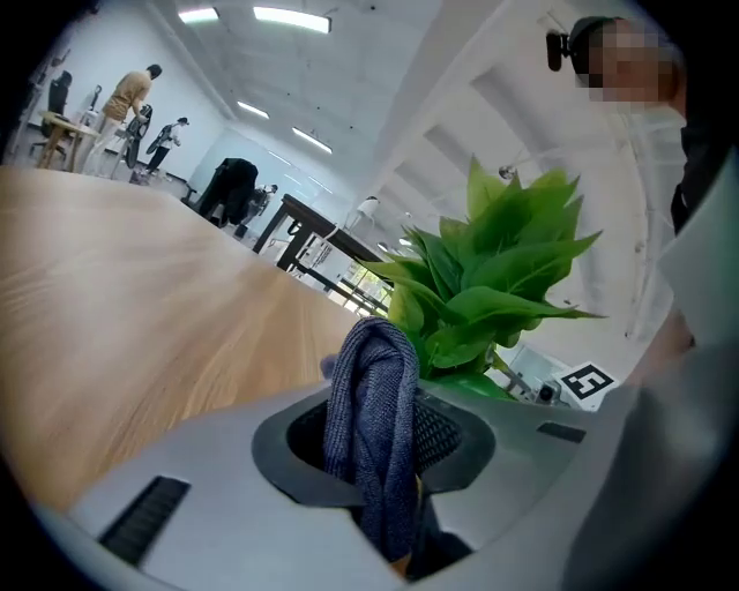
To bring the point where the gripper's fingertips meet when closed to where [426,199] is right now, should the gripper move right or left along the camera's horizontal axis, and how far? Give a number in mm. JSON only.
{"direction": "right", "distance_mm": 1502}

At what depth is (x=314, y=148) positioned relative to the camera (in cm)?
371.8

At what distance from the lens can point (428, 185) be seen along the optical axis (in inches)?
141.11

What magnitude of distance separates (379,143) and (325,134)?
3.323 metres

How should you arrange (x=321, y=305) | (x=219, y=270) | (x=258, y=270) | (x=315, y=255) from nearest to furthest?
1. (x=219, y=270)
2. (x=258, y=270)
3. (x=321, y=305)
4. (x=315, y=255)

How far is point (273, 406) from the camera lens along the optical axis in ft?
0.228

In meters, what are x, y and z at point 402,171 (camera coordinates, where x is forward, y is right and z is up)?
(3.701, 0.826, 3.004)

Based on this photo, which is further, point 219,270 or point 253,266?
point 253,266

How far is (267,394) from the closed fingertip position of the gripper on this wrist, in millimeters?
144

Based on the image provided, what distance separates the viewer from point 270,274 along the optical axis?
49.9cm

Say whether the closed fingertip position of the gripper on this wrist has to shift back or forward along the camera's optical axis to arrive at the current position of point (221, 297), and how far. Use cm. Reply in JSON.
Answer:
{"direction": "forward", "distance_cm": 13.4}

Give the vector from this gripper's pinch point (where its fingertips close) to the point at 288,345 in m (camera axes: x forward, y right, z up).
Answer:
(0.157, -0.141, -0.032)

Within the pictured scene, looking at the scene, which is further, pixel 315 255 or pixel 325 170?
pixel 325 170

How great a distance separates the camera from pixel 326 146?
10.932 ft

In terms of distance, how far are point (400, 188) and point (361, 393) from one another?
529.0 cm

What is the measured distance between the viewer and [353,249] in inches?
32.32

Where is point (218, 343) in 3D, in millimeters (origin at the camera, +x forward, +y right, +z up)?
(170, -183, -60)

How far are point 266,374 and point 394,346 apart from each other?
0.183 m

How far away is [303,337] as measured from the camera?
12.64 inches

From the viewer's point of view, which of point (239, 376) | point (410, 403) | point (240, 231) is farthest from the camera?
point (240, 231)

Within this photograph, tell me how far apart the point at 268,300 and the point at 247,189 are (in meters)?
1.905

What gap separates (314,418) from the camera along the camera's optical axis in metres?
0.074

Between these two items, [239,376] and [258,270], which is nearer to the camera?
[239,376]

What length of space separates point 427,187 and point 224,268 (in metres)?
4.536

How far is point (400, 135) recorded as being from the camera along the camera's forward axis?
1.257 m

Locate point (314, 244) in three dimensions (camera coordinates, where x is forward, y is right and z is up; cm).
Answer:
(78.9, -25.5, 23.8)

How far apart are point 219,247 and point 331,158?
16.094 ft
